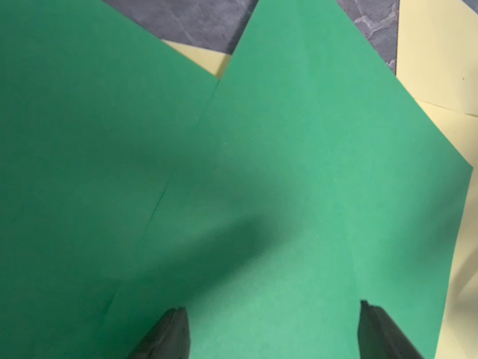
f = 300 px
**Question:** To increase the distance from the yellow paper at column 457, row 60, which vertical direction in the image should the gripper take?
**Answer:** Down.

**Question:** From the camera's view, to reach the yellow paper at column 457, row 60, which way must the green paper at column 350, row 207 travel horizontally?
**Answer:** Right.

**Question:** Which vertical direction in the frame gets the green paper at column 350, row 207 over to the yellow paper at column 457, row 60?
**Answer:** Up.

